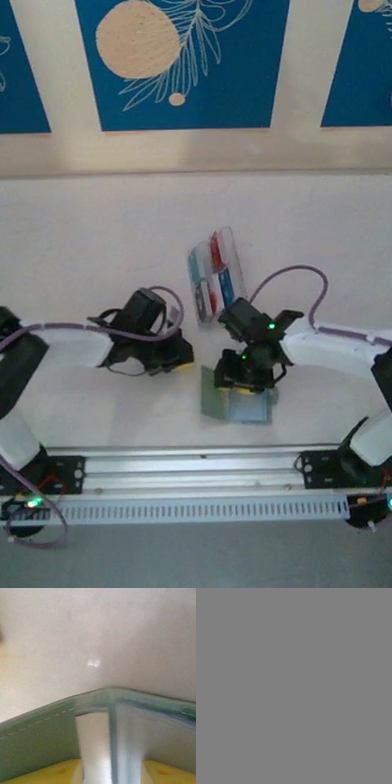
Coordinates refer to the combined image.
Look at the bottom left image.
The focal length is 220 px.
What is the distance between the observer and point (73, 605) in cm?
7.6

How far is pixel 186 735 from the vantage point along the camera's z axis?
0.078 m

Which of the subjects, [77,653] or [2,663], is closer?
[77,653]

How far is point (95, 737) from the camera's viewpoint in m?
0.102

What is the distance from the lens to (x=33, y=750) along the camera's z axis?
0.079 meters

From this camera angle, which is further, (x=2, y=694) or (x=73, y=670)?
(x=2, y=694)

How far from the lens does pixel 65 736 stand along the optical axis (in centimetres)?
9.0

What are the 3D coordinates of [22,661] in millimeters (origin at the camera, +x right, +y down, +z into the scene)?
(-34, -11, 102)

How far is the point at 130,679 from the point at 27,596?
49 millimetres

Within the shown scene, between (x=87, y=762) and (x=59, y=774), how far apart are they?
38mm

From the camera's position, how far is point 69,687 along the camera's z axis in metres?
0.097

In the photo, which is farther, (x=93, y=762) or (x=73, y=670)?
(x=93, y=762)

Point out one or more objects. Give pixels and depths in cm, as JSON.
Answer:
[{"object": "card holder", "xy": [15, 736], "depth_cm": 7.4}]

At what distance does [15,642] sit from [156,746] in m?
0.074

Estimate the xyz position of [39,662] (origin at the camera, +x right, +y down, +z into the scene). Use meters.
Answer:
(-0.025, -0.010, 0.098)

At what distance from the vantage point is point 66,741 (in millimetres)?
90

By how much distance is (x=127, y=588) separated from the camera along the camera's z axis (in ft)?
0.214
